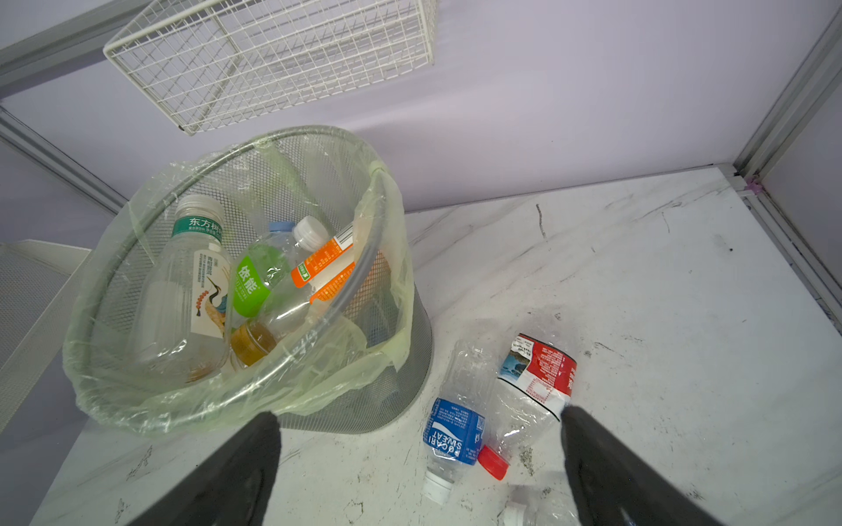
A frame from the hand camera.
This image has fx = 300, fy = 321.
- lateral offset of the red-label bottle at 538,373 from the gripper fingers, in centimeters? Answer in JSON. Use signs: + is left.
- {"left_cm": -14.4}
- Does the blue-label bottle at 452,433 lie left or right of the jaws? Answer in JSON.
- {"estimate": "right"}
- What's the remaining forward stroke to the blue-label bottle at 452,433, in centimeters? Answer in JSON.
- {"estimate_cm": 14.4}
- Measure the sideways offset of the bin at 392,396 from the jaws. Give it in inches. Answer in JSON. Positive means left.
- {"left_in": 1.1}
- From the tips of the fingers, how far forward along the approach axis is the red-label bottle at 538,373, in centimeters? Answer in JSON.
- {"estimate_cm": 19.5}
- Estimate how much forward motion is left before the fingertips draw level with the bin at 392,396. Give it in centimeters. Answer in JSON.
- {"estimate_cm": 17.3}
